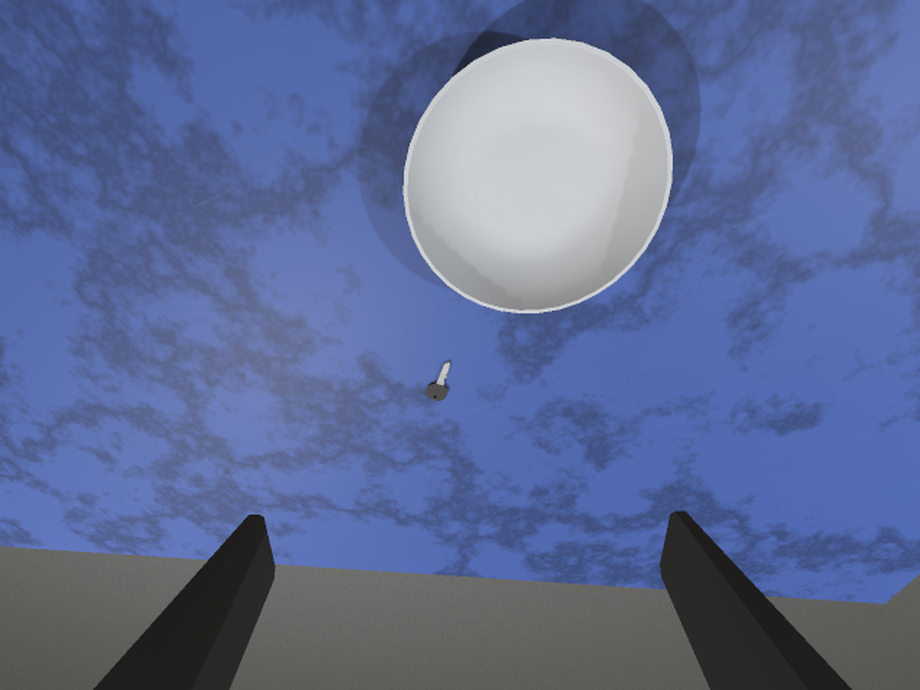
To reach the bowl at [538, 176], how far do I go left or right, up or down, forward or back? Answer: right by 5.6 cm, up by 7.2 cm and forward by 27.7 cm
How far do the fingertips need to slide left or right to match up with the surface at [536, 337]? Answer: right by 7.0 cm
my fingertips and the key at [439, 385]: how far apart? Answer: about 35.1 cm
how far should the hand go to the side and up or down to be in front of the surface at [266, 166] Answer: left by 15.2 cm and up by 7.9 cm
Check the distance from my fingertips to the surface at [874, 38]. Answer: about 39.2 cm
From the tips of the fingers, how far forward along the approach axis is the surface at [266, 166]? Answer: about 29.0 cm
